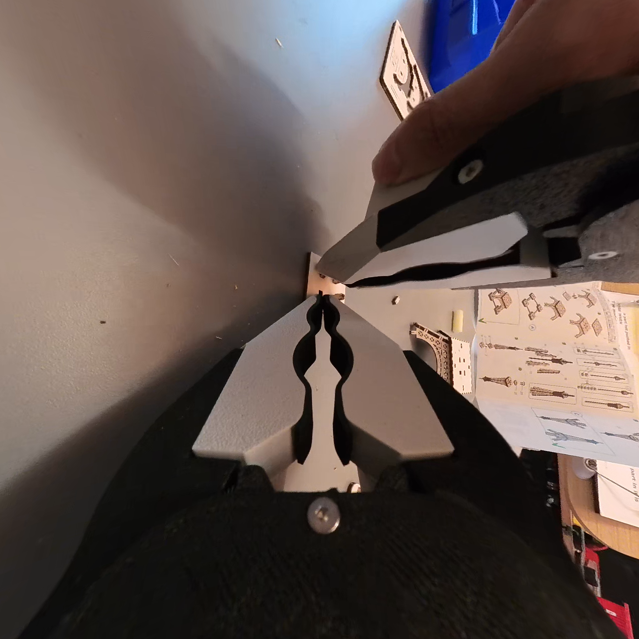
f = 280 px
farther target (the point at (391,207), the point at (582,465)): the point at (582,465)
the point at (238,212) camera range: 5.0 inches
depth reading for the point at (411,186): 4.0 inches
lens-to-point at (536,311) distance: 14.4 inches
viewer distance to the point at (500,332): 14.5 inches
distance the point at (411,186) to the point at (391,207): 0.7 inches
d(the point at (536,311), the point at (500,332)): 2.2 inches
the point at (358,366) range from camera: 3.5 inches
